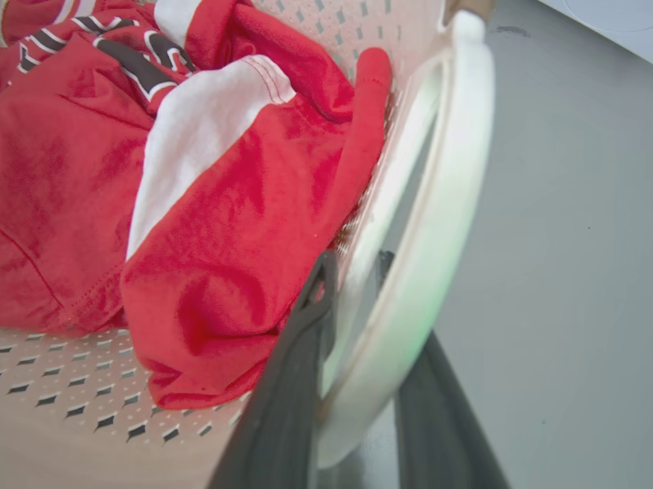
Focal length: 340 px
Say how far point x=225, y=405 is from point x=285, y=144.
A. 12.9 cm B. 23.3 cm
A. 12.9 cm
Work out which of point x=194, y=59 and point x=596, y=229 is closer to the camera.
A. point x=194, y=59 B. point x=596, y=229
A. point x=194, y=59
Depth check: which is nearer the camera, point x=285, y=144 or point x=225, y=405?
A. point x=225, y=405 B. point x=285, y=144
A. point x=225, y=405
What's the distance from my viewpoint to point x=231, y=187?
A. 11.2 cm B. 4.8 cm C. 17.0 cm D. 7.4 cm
C. 17.0 cm
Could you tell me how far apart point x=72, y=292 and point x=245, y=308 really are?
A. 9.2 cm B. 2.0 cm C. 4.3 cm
A. 9.2 cm
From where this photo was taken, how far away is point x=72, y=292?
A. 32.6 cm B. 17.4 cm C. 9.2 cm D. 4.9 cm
B. 17.4 cm
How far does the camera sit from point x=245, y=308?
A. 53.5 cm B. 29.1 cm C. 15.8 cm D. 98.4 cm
C. 15.8 cm
